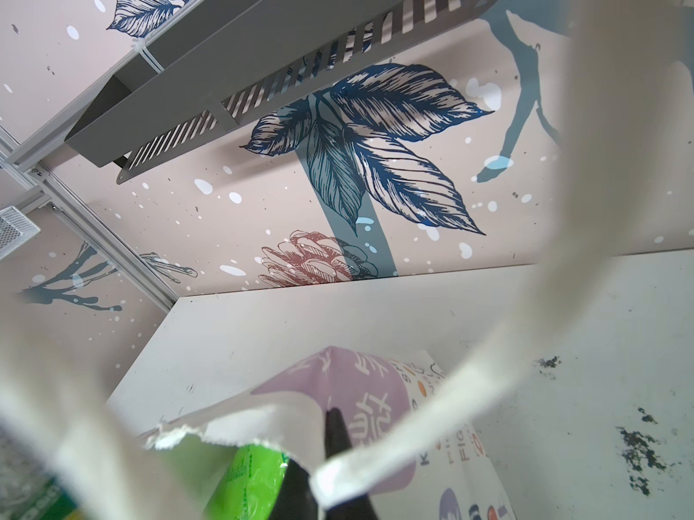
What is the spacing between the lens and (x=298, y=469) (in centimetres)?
6.6

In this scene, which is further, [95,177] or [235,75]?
[95,177]

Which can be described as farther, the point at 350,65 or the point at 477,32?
the point at 477,32

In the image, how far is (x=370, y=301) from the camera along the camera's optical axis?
1.631 feet

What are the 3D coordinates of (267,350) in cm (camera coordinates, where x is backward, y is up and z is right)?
(-50.8, -15.0, -14.2)

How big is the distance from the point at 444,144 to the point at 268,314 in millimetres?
415

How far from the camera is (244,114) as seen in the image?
9.03 inches

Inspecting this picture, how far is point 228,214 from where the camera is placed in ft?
1.76

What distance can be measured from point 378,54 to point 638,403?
0.37 meters

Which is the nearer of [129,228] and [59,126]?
[59,126]

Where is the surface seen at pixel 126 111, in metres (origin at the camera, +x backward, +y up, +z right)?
(-0.234, 0.120, -0.190)

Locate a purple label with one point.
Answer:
[357, 391]

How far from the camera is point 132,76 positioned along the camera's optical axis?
1.094 ft

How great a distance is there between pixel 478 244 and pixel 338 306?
24.1 centimetres

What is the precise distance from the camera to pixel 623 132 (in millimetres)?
322

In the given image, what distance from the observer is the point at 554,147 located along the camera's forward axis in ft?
1.16

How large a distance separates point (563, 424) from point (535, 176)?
0.26 metres

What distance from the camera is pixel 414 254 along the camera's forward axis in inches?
19.53
